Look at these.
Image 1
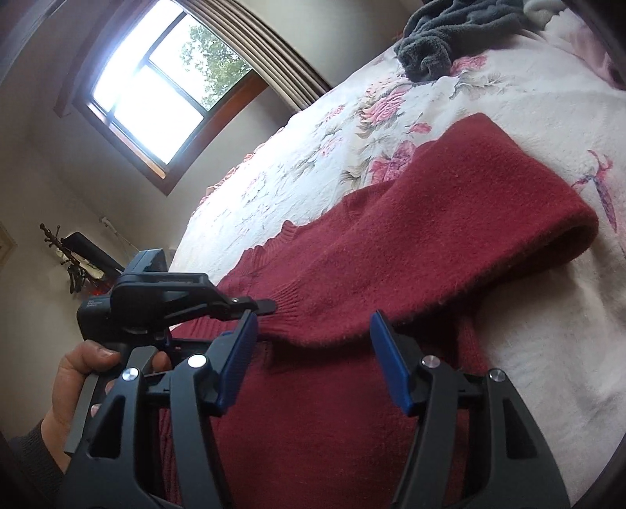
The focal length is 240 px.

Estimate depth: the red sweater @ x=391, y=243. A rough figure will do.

0.16 m.

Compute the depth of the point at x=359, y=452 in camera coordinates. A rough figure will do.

0.10 m.

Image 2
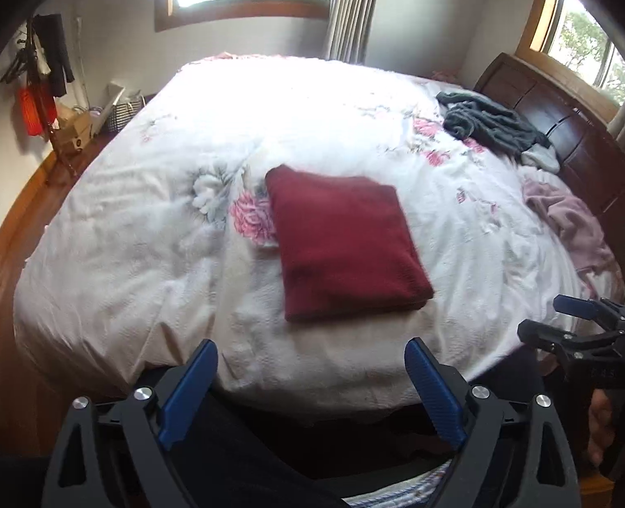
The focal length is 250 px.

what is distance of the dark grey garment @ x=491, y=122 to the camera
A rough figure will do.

0.81 m.

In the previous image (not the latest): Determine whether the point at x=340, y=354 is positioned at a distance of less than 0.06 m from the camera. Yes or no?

No.

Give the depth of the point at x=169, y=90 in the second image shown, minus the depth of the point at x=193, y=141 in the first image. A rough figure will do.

-0.81 m.

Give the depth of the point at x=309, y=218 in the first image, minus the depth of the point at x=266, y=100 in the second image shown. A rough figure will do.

-0.45 m.

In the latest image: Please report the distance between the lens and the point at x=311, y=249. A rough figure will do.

0.37 m.

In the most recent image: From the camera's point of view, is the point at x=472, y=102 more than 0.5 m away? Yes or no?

Yes.

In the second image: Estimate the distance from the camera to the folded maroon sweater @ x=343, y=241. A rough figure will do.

0.39 m.

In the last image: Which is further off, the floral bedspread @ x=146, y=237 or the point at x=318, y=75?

The point at x=318, y=75.

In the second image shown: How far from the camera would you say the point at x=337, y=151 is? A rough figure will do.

0.64 m.

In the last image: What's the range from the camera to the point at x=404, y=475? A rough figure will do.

0.27 m.

